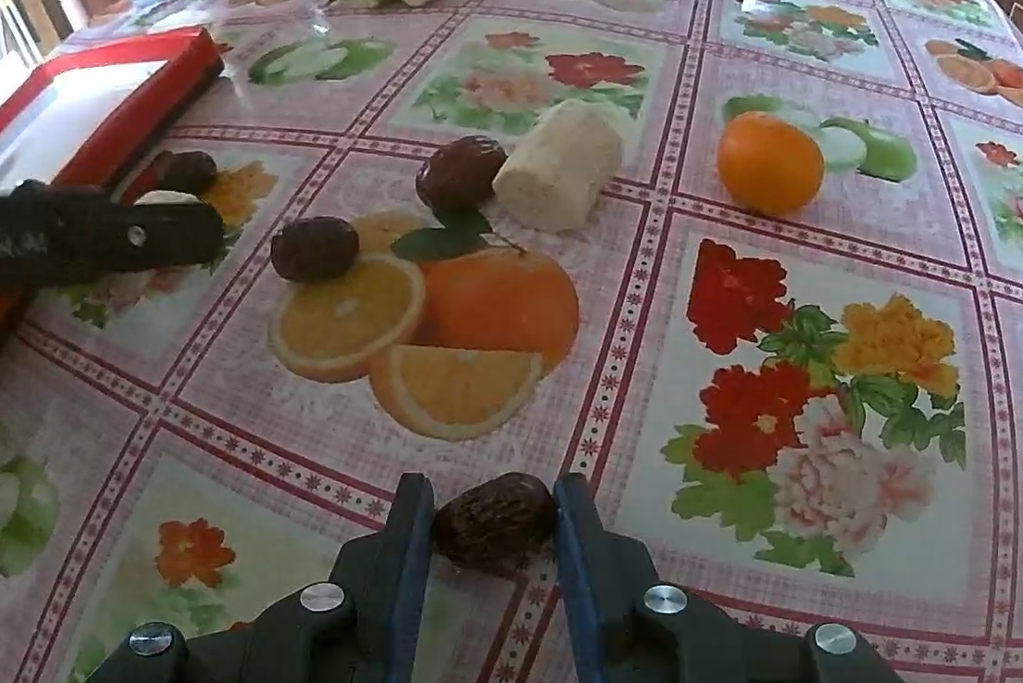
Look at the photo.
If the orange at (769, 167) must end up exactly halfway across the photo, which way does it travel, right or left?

left

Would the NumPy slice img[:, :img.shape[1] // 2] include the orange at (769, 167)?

no

